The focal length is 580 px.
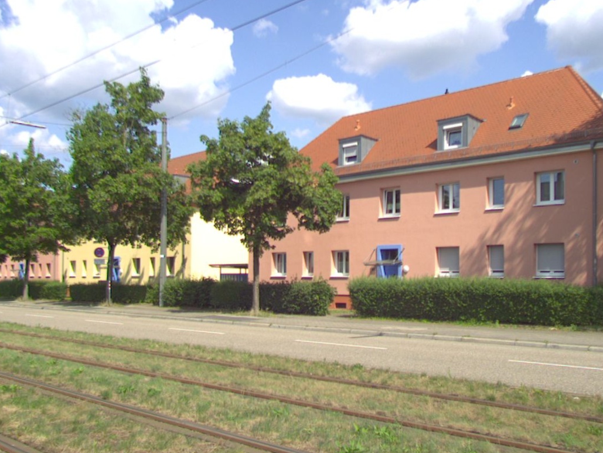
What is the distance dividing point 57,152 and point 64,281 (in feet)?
66.4

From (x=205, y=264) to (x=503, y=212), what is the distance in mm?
21709

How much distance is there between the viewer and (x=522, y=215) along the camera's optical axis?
2377 centimetres

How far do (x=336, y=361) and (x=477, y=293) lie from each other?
34.1ft

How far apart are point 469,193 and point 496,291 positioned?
648 cm

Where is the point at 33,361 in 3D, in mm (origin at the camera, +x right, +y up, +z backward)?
(-4973, -2436, -10825)

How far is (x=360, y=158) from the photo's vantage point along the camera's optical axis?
30.7 meters

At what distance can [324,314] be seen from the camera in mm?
25530

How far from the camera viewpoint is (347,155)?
1235 inches

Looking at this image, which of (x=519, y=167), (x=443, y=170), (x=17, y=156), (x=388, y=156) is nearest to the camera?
(x=519, y=167)

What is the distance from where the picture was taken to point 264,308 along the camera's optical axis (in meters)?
27.9

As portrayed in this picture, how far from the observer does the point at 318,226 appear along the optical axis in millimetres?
26297

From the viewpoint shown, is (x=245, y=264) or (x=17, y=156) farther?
(x=17, y=156)

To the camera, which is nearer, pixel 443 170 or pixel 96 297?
pixel 443 170

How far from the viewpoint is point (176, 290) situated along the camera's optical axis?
3261 centimetres

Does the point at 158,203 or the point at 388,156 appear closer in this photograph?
the point at 388,156

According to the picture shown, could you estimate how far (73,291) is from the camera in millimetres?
41813

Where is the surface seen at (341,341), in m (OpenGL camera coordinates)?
(1.19, -3.31, -17.16)

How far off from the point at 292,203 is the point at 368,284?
4.79 metres

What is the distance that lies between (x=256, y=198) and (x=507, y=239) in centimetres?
1054

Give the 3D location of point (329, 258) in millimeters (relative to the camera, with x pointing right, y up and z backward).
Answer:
(1492, -1659, -30633)

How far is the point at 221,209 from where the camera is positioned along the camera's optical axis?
93.1ft

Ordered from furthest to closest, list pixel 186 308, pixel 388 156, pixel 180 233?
pixel 180 233
pixel 186 308
pixel 388 156
